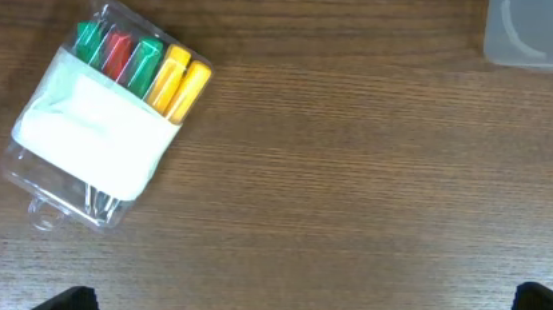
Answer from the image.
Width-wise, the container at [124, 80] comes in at 69 millimetres.
